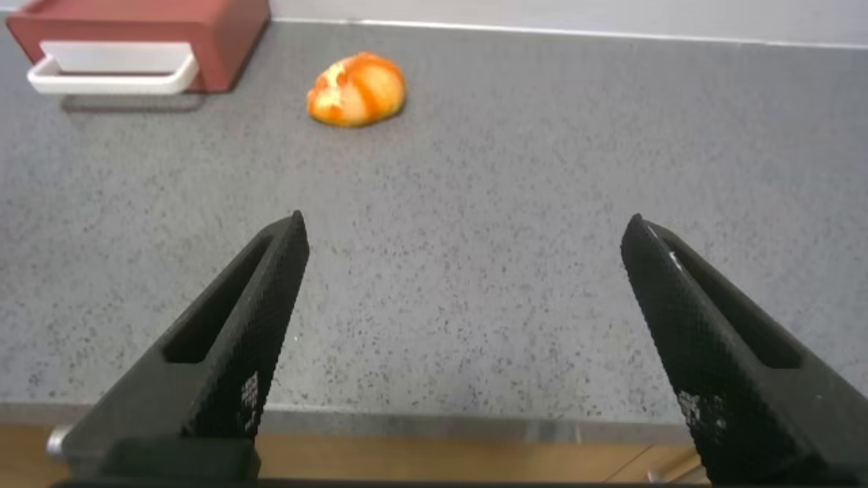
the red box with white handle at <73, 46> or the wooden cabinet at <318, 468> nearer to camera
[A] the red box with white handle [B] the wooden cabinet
[B] the wooden cabinet
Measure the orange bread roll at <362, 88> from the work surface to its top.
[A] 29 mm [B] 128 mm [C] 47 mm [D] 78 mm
[C] 47 mm
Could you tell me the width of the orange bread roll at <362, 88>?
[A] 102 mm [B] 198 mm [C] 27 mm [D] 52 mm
[A] 102 mm
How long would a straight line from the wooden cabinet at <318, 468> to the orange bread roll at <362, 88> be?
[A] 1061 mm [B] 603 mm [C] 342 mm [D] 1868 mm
[C] 342 mm
